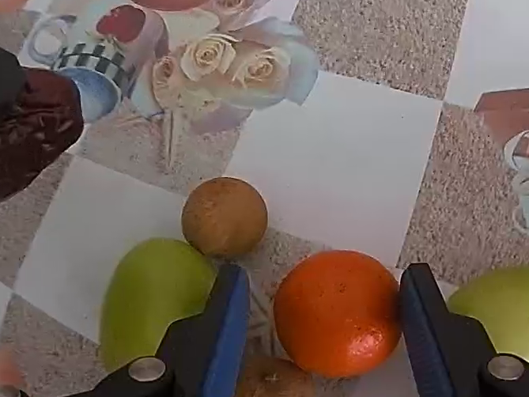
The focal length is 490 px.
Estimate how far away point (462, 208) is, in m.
0.155
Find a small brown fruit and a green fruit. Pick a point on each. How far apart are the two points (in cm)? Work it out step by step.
Small brown fruit: pixel (224, 215), depth ≈ 14.0 cm
Green fruit: pixel (162, 282), depth ≈ 12.2 cm
Gap across the image ≈ 2.1 cm
Depth gap = 14.0 − 12.2 = 1.8 cm
Total distance = √(gap across the image² + depth gap²) = √(2.1² + 1.8²) = 2.8 cm
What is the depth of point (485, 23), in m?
0.177
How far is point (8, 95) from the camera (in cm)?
9.0
